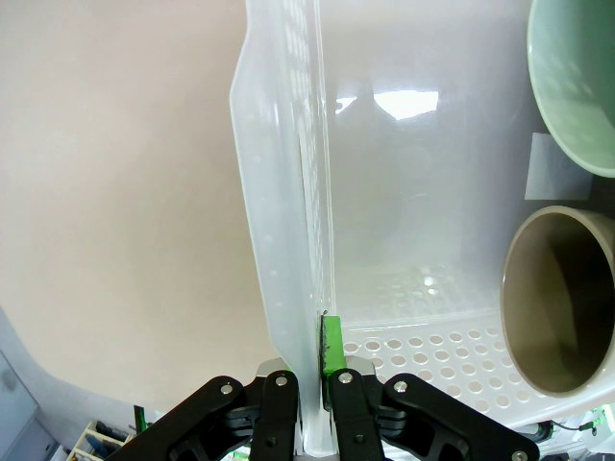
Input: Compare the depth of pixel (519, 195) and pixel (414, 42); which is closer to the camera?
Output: pixel (414, 42)
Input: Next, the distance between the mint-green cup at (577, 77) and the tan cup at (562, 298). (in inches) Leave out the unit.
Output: 5.4
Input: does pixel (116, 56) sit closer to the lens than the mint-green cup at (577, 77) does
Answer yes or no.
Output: no
